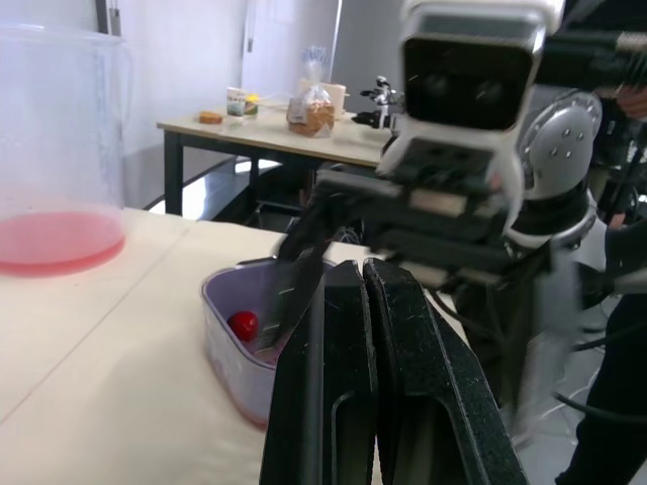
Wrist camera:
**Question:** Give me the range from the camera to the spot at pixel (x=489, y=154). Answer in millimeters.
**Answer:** 139

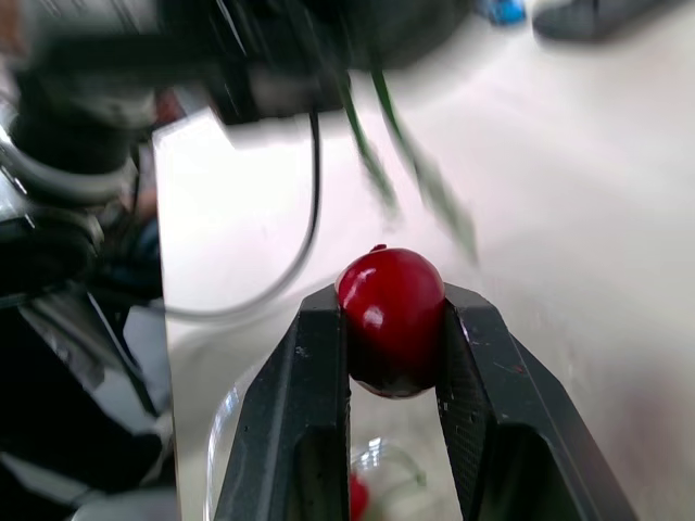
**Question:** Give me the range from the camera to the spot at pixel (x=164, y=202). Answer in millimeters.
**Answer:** 501

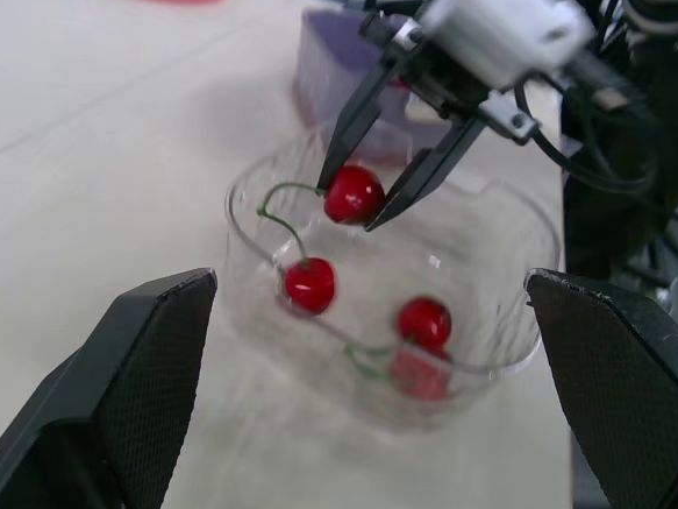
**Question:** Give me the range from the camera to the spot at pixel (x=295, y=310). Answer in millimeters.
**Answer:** 249

